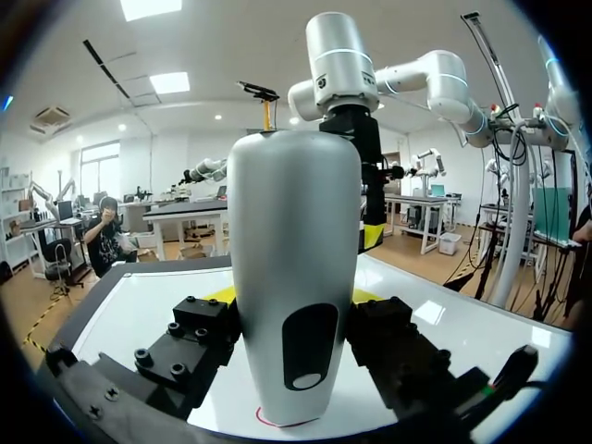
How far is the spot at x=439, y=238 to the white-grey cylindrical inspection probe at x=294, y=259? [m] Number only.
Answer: 3.09
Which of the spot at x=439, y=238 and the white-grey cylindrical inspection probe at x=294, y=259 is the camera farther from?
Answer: spot at x=439, y=238
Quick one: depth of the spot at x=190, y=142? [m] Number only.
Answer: 4.17
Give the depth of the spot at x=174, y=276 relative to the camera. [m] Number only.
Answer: 0.34
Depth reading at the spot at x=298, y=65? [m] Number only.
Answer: 2.15
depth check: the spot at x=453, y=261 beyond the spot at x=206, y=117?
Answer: No.
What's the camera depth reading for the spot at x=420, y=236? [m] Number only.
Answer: 3.19
